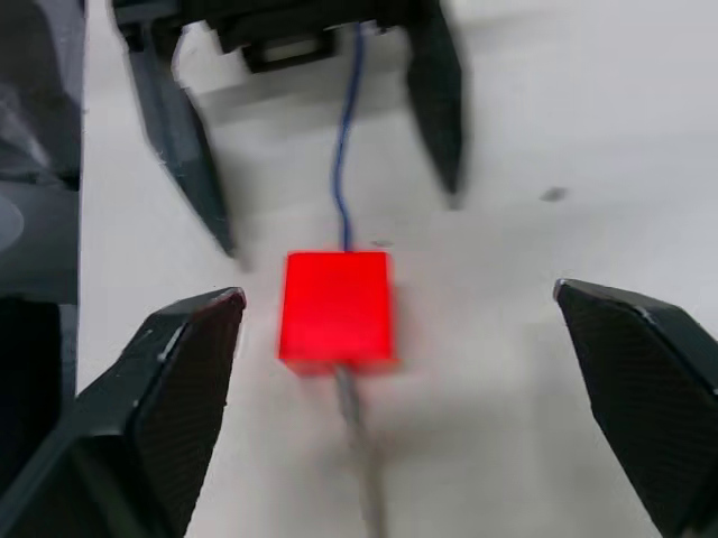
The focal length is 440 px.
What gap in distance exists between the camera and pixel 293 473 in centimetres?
11.3

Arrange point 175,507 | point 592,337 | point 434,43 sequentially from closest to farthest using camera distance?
point 175,507 < point 592,337 < point 434,43

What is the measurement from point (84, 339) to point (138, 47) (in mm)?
95

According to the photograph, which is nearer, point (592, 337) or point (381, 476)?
point (592, 337)

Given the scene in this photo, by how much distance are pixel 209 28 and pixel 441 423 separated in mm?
139

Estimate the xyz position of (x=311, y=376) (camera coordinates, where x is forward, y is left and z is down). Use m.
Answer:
(0.128, 0.014, 0.032)

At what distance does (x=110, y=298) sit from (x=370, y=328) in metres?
0.096

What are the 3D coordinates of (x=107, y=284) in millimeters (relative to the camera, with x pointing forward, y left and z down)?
(151, 87, 6)

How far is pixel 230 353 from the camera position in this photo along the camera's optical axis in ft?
0.303

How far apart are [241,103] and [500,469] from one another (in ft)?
0.519

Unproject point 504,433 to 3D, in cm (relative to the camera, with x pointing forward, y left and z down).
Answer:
(11.2, -3.8, 4.3)

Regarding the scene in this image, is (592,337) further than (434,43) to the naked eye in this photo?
No

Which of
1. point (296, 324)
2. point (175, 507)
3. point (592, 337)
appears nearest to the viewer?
point (175, 507)

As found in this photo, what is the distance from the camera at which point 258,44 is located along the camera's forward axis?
15.1cm

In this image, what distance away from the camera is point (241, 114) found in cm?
17.5

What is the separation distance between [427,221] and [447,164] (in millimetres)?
20

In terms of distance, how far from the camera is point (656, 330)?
0.226 feet

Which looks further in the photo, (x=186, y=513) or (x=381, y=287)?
(x=381, y=287)

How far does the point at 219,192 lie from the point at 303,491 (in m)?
0.089

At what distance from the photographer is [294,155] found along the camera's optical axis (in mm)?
166

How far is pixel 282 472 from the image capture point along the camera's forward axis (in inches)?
4.45

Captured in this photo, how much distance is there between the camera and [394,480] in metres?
0.114

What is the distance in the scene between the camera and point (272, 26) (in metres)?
0.141
